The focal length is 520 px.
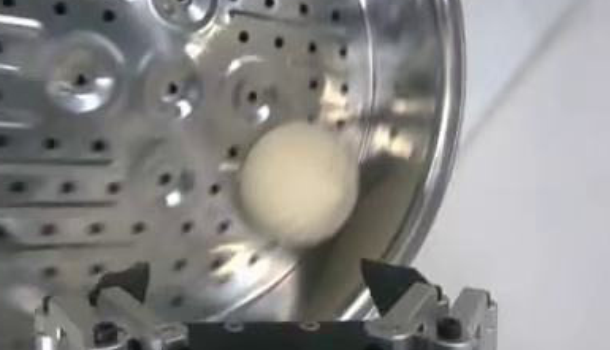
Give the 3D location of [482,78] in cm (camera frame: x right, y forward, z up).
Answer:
(20.7, 64.5, 11.5)

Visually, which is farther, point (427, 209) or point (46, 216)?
point (427, 209)

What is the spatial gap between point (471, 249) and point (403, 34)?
0.304 meters

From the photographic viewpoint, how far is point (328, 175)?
30.2 cm

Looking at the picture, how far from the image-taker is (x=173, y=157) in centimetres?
30.2

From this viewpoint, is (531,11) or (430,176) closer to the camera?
(430,176)

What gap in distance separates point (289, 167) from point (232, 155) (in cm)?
4.3

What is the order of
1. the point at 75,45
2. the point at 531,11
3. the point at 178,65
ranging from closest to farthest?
the point at 75,45 < the point at 178,65 < the point at 531,11

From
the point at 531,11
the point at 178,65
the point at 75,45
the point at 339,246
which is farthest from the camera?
the point at 531,11

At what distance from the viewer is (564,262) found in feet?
1.641

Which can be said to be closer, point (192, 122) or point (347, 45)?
point (192, 122)

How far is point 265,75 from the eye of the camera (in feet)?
1.057

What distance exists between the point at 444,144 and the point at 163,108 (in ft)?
0.540

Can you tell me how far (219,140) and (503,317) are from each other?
1.069 ft

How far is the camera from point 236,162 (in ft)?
1.061

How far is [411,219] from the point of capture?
0.313 metres

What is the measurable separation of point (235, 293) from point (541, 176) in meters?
0.379

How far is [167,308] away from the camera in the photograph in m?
0.319

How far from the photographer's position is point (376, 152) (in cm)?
34.8

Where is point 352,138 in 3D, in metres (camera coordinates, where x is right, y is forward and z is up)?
(0.030, 0.356, 0.025)

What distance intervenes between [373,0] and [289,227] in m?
0.154

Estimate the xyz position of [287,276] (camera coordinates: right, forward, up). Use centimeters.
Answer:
(-1.2, 34.3, -6.5)

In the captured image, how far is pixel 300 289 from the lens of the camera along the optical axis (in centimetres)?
33.2
